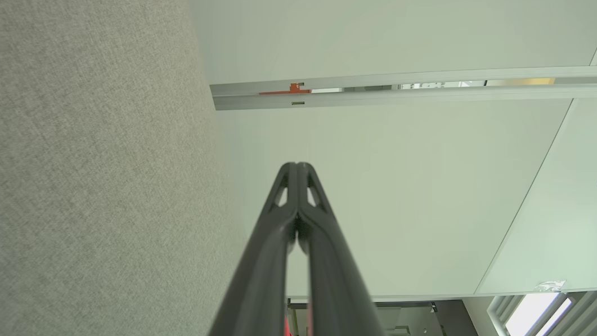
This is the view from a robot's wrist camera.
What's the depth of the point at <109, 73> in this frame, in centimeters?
around 18.9 centimeters
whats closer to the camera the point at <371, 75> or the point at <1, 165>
the point at <1, 165>
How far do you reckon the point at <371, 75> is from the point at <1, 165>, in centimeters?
around 69.7 centimeters
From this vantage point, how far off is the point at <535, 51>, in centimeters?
around 64.4 centimeters
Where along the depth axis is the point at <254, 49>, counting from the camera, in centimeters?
around 65.6 centimeters
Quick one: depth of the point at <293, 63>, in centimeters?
around 67.6 centimeters
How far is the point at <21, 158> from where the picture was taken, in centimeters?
around 13.0 centimeters
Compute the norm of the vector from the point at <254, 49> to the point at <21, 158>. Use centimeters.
around 60.1 centimeters
